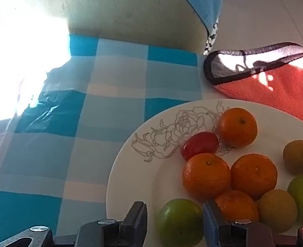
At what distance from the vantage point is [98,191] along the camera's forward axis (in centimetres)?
21.2

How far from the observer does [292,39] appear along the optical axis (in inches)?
43.29

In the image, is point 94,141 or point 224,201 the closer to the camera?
point 224,201

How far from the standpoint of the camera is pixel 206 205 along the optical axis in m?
0.137

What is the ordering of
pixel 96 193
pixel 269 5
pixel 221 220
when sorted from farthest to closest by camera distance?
pixel 269 5
pixel 96 193
pixel 221 220

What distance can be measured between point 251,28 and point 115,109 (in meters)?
0.998

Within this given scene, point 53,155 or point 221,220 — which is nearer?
point 221,220

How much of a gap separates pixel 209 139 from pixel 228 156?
0.081 ft

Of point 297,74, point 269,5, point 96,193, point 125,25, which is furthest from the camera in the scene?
point 269,5

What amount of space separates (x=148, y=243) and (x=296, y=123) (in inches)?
6.75

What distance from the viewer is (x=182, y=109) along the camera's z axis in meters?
0.258

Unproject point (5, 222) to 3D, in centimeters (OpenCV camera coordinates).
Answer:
(-10.1, 6.6, 18.6)

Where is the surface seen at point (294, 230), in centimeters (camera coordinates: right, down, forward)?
(9.8, 7.4, 18.7)

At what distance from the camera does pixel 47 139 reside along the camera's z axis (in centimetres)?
24.2

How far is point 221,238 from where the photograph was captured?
102 mm

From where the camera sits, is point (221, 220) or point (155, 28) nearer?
point (221, 220)

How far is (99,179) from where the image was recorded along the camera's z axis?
0.220 metres

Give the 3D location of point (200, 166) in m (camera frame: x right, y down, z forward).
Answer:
(0.032, 0.028, 0.199)

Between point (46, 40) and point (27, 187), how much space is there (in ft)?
0.638

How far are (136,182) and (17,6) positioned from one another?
0.842 feet

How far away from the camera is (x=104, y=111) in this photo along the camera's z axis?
0.891 ft

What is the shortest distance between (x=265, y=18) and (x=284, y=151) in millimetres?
1140

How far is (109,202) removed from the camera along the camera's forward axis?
0.190 m
